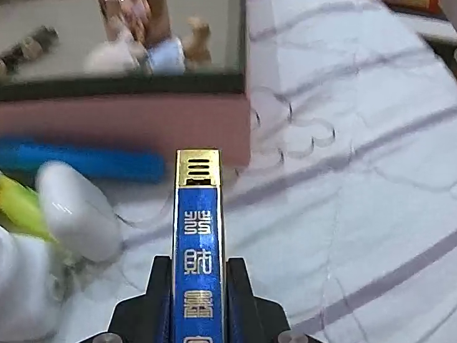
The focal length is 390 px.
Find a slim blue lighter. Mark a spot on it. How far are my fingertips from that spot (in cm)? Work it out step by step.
Where the fingertips would meet: pixel (199, 280), depth ≈ 12.9 cm
Slim blue lighter: pixel (198, 276), depth ≈ 10.3 cm
Ahead = object depth - fingertip depth = 10.3 - 12.9 = -2.6 cm
Right of the fingertips ≈ 0.0 cm
Down from the fingertips ≈ -0.8 cm
Straight-line distance = sqrt(ahead^2 + right^2 + down^2) = sqrt((-2.6)^2 + 0.0^2 + (-0.8)^2) = 2.7 cm
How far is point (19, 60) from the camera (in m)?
0.27
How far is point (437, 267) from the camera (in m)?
0.15
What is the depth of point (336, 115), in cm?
21.5
